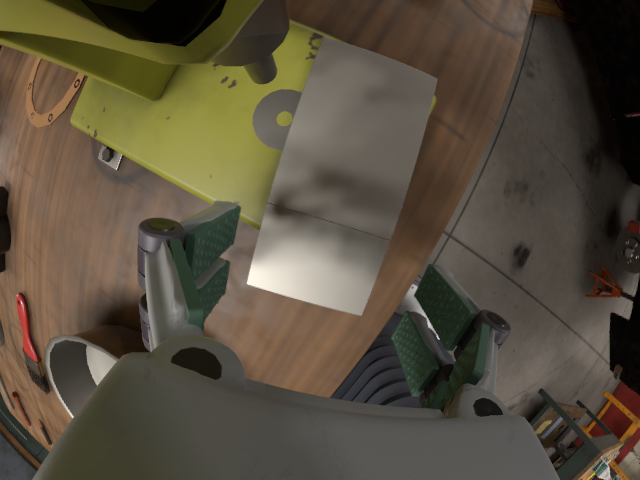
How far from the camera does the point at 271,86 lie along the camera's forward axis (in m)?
0.144

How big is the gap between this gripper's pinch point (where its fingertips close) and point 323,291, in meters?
0.043

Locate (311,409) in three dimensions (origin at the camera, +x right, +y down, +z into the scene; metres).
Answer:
(-0.001, 0.024, 0.033)

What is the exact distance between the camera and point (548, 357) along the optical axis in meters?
1.326

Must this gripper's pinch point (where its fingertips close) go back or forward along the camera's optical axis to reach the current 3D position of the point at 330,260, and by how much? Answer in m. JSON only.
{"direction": "forward", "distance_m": 0.037}

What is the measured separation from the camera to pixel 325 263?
0.540ft

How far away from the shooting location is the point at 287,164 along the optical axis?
0.497 ft

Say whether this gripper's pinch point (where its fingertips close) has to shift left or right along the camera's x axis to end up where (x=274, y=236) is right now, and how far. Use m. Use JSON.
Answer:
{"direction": "left", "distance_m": 0.030}

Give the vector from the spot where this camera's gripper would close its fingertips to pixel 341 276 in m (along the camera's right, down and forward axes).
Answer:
(0.012, 0.001, 0.039)

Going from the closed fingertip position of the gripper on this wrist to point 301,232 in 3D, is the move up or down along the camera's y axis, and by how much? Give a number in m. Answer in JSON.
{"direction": "up", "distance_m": 0.027}

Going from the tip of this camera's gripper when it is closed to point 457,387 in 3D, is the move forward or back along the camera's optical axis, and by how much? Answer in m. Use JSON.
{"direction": "back", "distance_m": 0.070}

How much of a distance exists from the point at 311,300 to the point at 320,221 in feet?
0.170

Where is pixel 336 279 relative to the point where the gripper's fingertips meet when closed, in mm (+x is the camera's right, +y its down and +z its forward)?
(8, 3, 40)

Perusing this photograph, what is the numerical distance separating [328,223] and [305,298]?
5.1cm

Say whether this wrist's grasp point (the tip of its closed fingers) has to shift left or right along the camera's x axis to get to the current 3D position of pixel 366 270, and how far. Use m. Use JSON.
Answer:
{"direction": "right", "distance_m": 0.028}

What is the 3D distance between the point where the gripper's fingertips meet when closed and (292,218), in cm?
5.1

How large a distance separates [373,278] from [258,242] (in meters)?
0.077

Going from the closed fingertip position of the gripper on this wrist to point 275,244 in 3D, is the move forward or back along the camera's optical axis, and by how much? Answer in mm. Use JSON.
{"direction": "forward", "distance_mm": 34}

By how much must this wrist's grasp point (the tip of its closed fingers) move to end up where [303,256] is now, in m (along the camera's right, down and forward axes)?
(-0.012, -0.012, 0.036)

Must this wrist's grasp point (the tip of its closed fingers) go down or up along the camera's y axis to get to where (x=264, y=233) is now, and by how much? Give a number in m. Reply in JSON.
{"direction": "up", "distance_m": 0.027}
